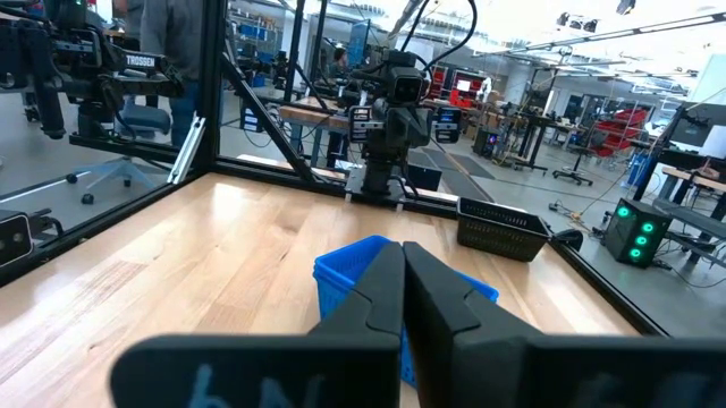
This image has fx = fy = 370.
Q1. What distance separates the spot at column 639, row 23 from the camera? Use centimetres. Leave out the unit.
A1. 467.8

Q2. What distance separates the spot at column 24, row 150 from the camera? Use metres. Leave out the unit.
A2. 2.765

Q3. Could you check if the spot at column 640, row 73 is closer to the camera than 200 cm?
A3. No.

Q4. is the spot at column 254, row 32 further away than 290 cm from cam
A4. Yes.

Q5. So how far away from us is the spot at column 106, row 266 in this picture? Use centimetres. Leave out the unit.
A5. 39.3

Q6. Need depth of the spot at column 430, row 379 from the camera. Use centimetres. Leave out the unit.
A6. 7.2

